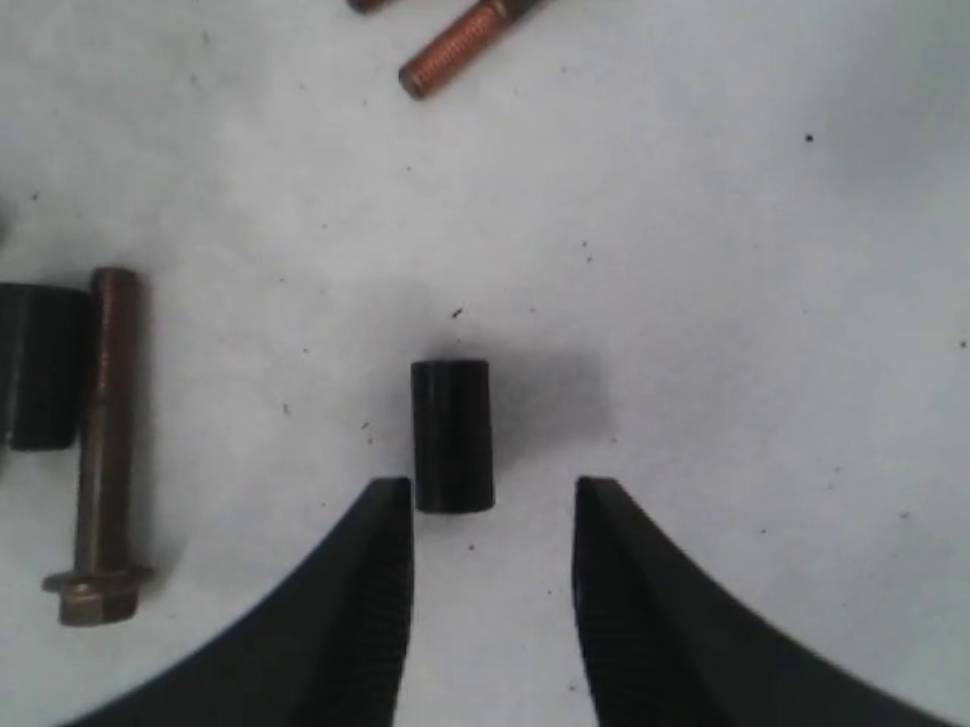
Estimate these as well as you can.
will need to grip the smooth black cylindrical sleeve, how wide is it -> 1.7 centimeters
length the smooth black cylindrical sleeve please -> 3.3 centimeters
Which of these is closer to the viewer: the smooth black cylindrical sleeve or the white cloth? -> the smooth black cylindrical sleeve
